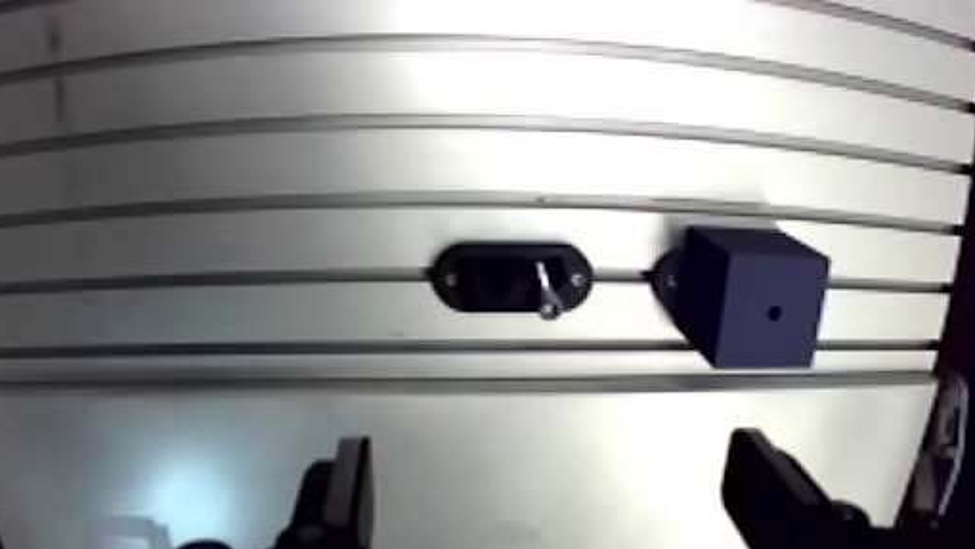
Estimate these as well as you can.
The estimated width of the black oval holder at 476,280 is 2 in.
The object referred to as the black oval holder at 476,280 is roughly 4 in long.
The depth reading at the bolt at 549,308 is 17 in.
